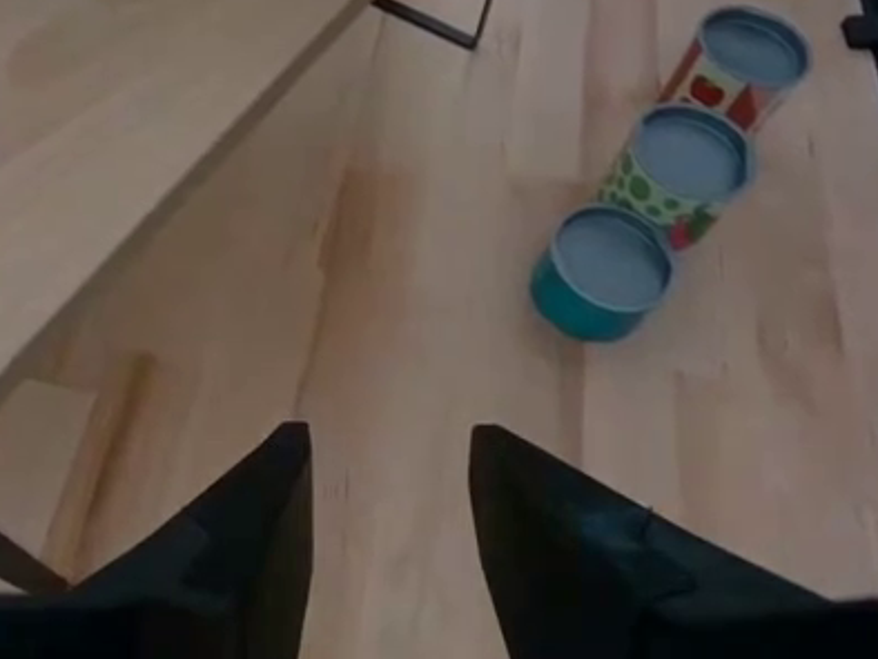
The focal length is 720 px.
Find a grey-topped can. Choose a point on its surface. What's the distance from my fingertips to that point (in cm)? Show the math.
Where the fingertips would meet: at (403, 464), depth ≈ 11.0 cm
Grey-topped can: at (685, 165), depth ≈ 36.1 cm
Forward = object depth − fingertip depth = 36.1 − 11.0 = 25.1 cm
Right of the fingertips ≈ 16.5 cm
Down from the fingertips ≈ -10.6 cm
Straight-line distance = √(forward² + right² + down²) = √(25.1² + 16.5² + (-10.6)²) = 31.9 cm
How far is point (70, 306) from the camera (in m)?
0.20
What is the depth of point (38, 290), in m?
0.19
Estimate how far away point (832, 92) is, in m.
0.47
